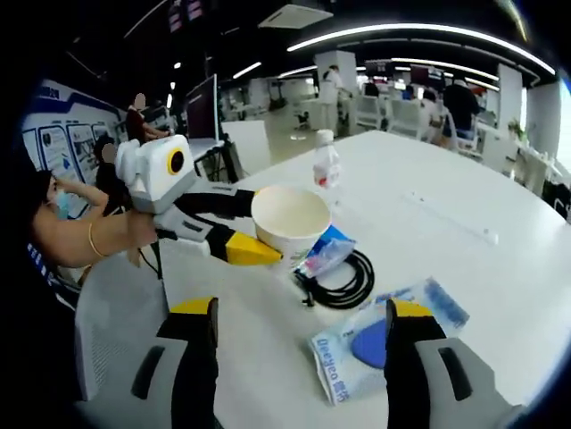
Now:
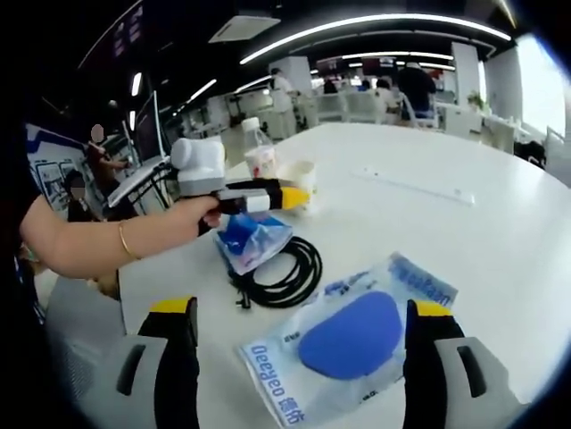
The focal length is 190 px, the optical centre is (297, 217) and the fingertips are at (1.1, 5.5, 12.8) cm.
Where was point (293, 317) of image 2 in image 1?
[351, 318]
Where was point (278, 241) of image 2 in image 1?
[343, 253]
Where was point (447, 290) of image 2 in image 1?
[462, 315]
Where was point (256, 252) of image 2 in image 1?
[324, 260]
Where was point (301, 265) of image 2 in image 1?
[358, 276]
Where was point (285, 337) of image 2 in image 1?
[343, 333]
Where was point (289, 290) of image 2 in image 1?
[347, 295]
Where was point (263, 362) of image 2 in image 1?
[325, 352]
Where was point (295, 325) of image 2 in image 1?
[352, 325]
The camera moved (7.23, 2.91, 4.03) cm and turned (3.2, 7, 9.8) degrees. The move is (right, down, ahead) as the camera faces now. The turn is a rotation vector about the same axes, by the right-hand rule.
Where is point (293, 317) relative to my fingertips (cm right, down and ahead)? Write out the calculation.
Same point in image 1: (351, 318)
Lens distortion: too large to triangulate
Depth ≈ 18.0 cm
Right of the camera ≈ -0.3 cm
Down from the camera ≈ 10.5 cm
Offset = (right, down, depth) - fingertips = (-0.3, 10.5, 18.0) - (1.1, 5.5, 12.8) = (-1.4, 5.0, 5.2) cm
Between the fingers? no
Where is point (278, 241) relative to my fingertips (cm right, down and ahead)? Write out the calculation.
Same point in image 1: (343, 253)
Lens distortion: small
Without the rotation = (343, 253) rotated by (-3.2, -7, -9.8) degrees = (326, 257)
Shift in x = 326 - 278 = 48 px
Pixels from centre = 326 - 297 = 29 px
Depth = (focal length × move right - pixels from centre × move ahead) / shift = (190 × 7.23 - 29 × 4.03) / 48 = (1373.7 - 116.87) / 48 = 1256.83 / 48 = 26.2 cm
Right of the camera ≈ -2.5 cm
Down from the camera ≈ 3.4 cm
Offset = (right, down, depth) - fingertips = (-2.5, 3.4, 26.2) - (1.1, 5.5, 12.8) = (-3.6, -2.1, 13.4) cm
Between the fingers? no
